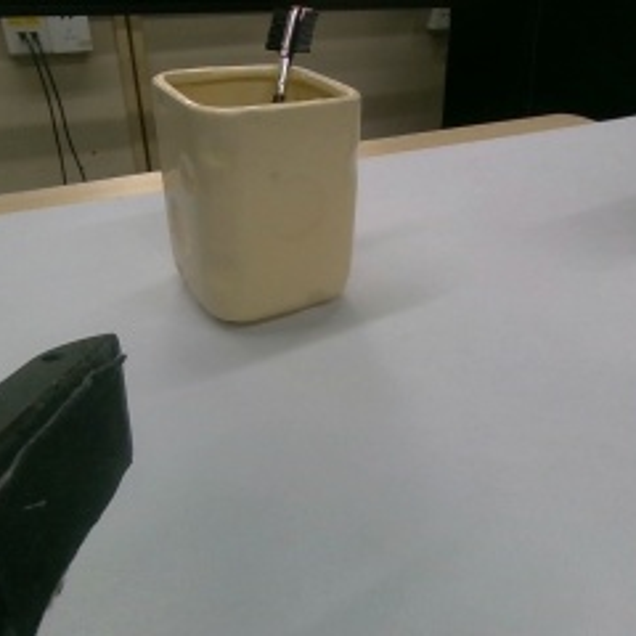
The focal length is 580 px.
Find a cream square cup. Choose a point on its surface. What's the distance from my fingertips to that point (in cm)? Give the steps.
Where the fingertips would meet: pixel (386, 356), depth ≈ 11.4 cm
Cream square cup: pixel (255, 152), depth ≈ 24.0 cm
Ahead = object depth − fingertip depth = 24.0 − 11.4 = 12.6 cm
Right of the fingertips ≈ -4.4 cm
Down from the fingertips ≈ -7.7 cm
Straight-line distance = √(ahead² + right² + down²) = √(12.6² + (-4.4)² + (-7.7)²) = 15.4 cm
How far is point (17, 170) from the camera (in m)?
1.312
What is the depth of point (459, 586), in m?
0.181
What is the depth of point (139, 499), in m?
0.203
